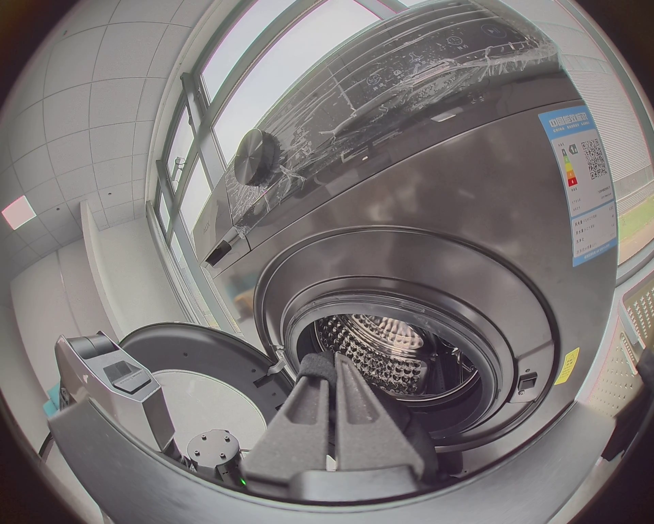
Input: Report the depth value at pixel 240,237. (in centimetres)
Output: 22 cm
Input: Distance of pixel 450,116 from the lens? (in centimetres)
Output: 8 cm
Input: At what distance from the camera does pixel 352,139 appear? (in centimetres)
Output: 11 cm
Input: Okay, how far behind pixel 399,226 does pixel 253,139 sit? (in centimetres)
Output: 2 cm
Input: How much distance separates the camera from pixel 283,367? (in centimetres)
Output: 33 cm
